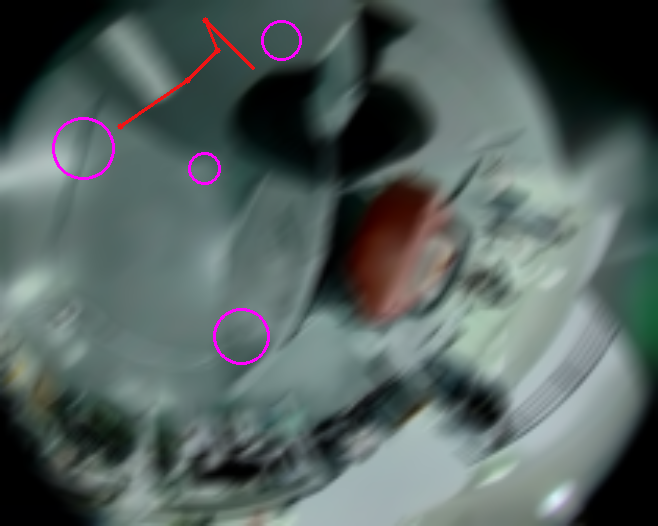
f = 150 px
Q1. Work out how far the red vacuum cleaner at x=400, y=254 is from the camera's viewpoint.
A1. about 0.140 m

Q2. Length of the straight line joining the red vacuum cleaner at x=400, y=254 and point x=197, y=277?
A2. about 0.567 m

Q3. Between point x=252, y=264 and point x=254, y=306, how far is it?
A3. about 0.044 m

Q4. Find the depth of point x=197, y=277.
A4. about 0.418 m

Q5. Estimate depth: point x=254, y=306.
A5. about 0.149 m

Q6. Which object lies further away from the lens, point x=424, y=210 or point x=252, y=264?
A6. point x=252, y=264

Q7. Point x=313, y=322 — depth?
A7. about 0.773 m

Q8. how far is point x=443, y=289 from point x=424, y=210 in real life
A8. about 0.116 m

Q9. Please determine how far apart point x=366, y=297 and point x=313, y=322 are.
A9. about 0.670 m

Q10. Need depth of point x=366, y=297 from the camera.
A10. about 0.169 m

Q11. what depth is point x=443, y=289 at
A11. about 0.177 m

